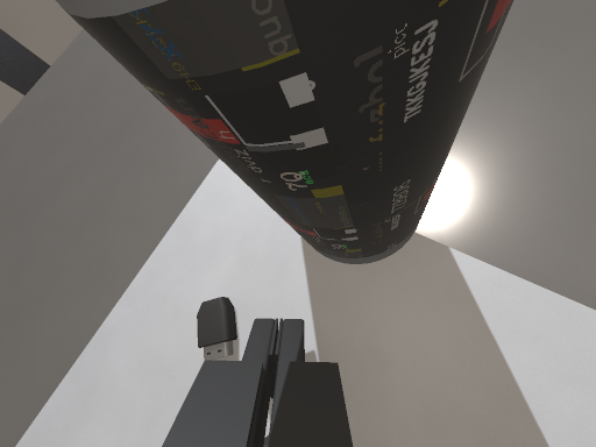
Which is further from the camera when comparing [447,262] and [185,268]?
[185,268]

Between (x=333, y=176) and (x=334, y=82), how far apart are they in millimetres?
18

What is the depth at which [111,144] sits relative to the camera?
23.8cm

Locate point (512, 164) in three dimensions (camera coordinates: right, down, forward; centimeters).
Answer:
(10.4, -2.9, 11.4)

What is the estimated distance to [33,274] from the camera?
20.6cm

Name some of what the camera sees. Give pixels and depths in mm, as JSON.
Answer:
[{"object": "plug", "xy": [217, 327], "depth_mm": 119}]

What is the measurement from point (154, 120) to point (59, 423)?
0.238m

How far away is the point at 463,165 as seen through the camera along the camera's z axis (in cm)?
12.1

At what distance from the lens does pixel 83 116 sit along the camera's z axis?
11.02 inches

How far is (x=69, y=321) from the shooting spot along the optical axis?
172 millimetres

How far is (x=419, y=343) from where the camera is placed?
10.0cm

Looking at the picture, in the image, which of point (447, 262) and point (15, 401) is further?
point (15, 401)

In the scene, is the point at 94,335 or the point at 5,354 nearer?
the point at 94,335

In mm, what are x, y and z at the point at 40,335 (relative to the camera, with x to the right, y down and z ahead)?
(-195, 85, 177)

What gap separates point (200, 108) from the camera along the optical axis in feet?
0.102

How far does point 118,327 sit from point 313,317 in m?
0.133

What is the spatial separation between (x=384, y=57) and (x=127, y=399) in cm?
19.4

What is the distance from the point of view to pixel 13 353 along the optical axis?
0.589 feet
